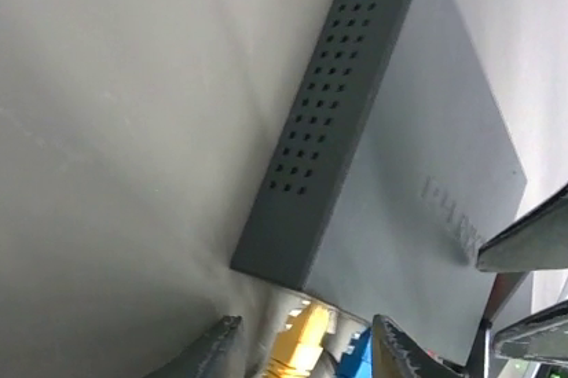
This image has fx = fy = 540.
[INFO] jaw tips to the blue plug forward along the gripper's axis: 0.013m.
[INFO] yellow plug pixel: (299, 347)
